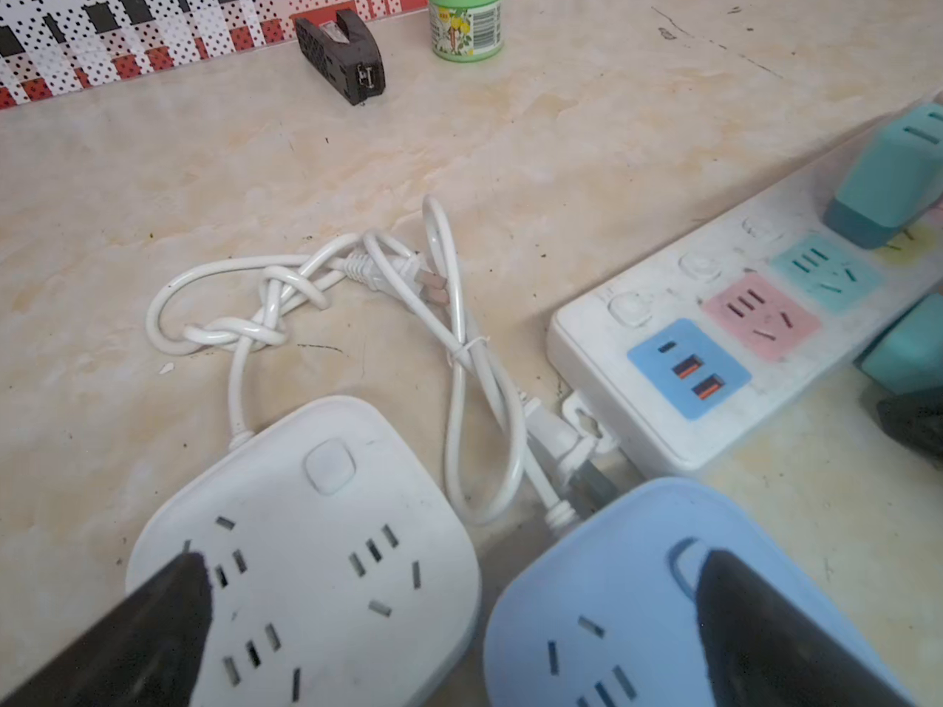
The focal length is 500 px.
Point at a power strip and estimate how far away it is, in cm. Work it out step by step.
Position in the image: (715, 329)
Edge pixels: (753, 197), (863, 348)
Apparent size = √((863 − 753)² + (348 − 197)²) = 187 px
Physical size ≈ 8.3 cm
Depth = focal length × physical size ÷ apparent size = 500 × 8.3 ÷ 187 = 22.2 cm
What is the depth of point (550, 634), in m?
0.144
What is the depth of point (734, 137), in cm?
33.1
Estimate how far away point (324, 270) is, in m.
0.275
